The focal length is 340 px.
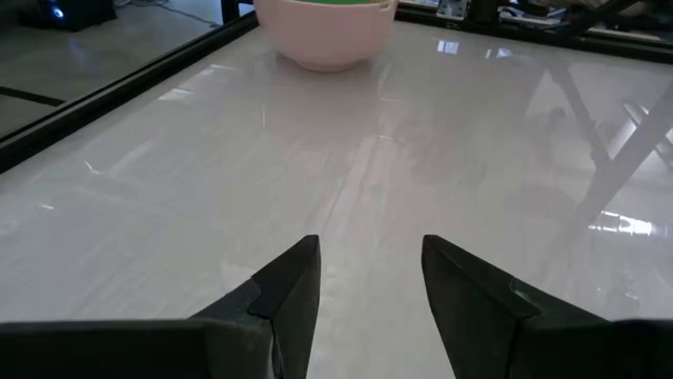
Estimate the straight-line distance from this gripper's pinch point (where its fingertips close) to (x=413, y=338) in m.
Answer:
0.104

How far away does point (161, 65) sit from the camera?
1.323 ft

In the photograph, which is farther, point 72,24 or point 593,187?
point 72,24

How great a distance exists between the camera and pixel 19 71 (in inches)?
75.72

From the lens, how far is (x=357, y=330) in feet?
0.622

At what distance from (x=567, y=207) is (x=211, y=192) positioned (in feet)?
0.960

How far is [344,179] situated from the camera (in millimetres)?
293

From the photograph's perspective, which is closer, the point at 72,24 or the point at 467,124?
the point at 467,124

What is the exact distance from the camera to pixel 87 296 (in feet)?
0.640

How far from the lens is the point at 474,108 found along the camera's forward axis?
0.413 meters

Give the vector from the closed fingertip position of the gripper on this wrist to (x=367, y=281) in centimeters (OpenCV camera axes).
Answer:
(0.8, 3.7, 10.6)

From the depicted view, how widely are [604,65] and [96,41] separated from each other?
114.66 inches

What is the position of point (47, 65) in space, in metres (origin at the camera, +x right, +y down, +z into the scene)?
(-1.736, -0.752, 2.005)

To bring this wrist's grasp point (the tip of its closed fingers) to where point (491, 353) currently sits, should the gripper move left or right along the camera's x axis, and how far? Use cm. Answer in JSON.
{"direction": "right", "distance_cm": 1.9}

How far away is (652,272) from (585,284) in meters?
0.056

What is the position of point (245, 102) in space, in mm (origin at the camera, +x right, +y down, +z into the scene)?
(-108, -103, 391)

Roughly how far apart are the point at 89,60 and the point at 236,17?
82.01 inches

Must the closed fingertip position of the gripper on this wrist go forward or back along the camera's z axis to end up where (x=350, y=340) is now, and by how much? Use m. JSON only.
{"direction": "forward", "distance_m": 0.075}

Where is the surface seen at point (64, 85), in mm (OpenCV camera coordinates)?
(-1491, -577, 1826)

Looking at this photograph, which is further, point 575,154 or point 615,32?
point 615,32

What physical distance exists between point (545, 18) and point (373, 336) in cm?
68.3

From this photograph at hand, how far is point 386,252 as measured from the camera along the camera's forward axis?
23.4cm

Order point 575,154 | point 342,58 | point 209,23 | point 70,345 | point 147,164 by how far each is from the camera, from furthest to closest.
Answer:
point 209,23 → point 342,58 → point 575,154 → point 147,164 → point 70,345

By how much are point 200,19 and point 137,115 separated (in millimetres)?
3014

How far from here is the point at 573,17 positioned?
599 millimetres

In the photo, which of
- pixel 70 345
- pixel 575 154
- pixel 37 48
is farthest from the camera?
pixel 37 48

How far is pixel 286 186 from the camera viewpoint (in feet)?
0.923
